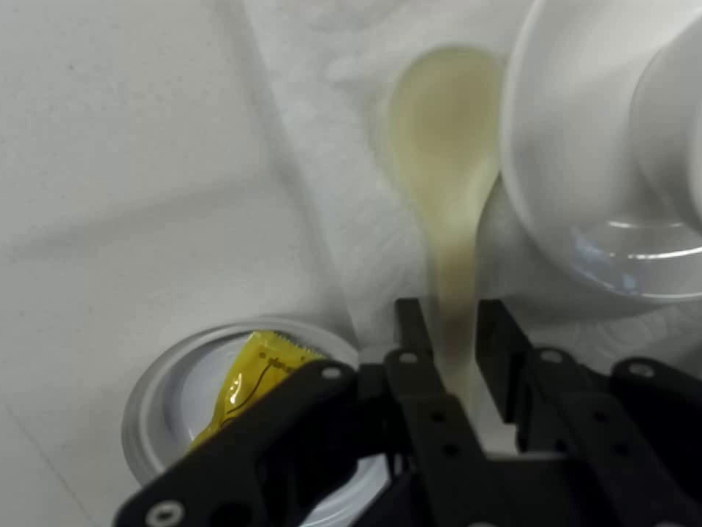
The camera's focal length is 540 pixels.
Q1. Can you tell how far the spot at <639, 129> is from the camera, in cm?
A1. about 14.2 cm

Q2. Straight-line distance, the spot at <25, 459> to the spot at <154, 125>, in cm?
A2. about 13.8 cm

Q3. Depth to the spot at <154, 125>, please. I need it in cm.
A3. about 15.3 cm

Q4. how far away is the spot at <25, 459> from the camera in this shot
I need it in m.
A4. about 0.201 m

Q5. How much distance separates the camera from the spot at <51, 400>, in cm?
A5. about 19.0 cm

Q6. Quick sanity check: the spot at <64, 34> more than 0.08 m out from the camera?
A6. yes

